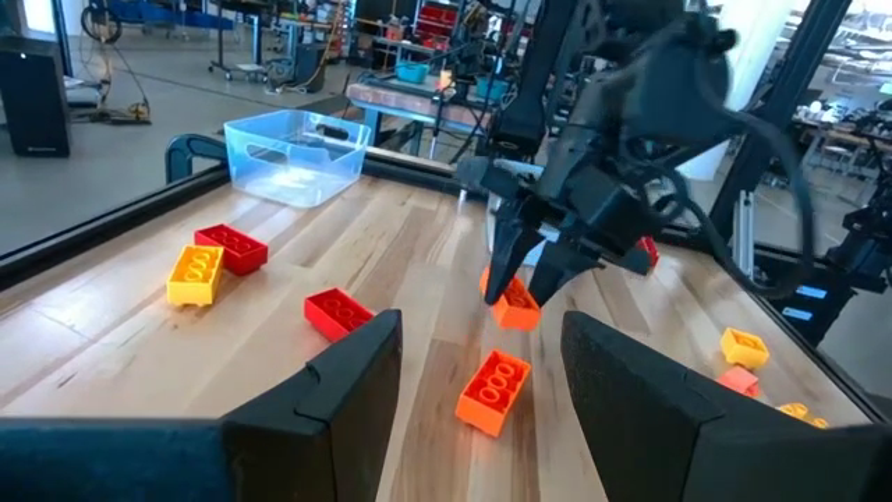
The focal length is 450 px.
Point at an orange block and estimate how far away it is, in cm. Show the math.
Position in the image: (494, 388)
Edge pixels: (472, 381), (513, 401)
Size in pixels = √((513 − 472)² + (401 − 381)²) = 46 px
Real size ≈ 3.2 cm
Distance = focal length × real size ÷ size in pixels = 450 × 3.2 ÷ 46 = 31.3 cm
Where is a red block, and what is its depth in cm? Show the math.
Position in the image: (245, 253)
Edge pixels: (195, 232), (261, 265)
Size in pixels = √((261 − 195)² + (265 − 232)²) = 74 px
Real size ≈ 7.0 cm
Distance = focal length × real size ÷ size in pixels = 450 × 7.0 ÷ 74 = 42.6 cm
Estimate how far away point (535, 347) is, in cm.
40.3
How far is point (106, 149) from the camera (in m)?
2.748
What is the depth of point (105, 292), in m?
0.354
